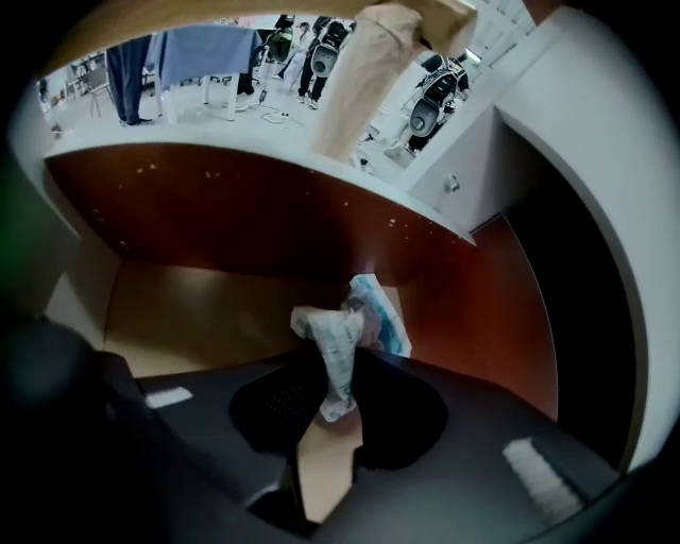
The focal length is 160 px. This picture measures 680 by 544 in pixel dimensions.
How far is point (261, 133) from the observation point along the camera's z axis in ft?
3.181

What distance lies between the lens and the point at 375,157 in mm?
1515

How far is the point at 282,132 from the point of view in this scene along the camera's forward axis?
107.7 centimetres

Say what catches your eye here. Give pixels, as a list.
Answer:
- open drawer (191, 309)

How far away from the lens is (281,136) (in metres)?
1.045
